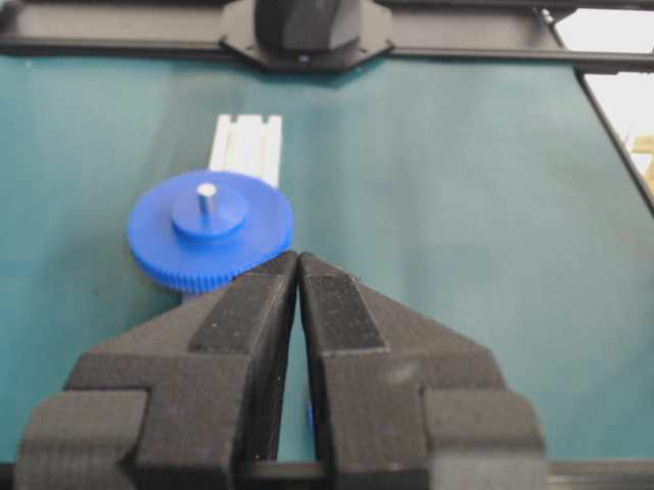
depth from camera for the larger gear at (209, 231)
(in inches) Roughly 18.6 inches from the viewpoint.
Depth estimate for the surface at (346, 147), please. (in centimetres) 67.2 centimetres from the camera.
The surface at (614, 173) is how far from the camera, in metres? The surface at (614, 173) sits about 0.653 metres away.
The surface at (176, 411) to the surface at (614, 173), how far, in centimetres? Estimated: 65.6 centimetres.
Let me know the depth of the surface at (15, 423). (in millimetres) Close to 396 millimetres.
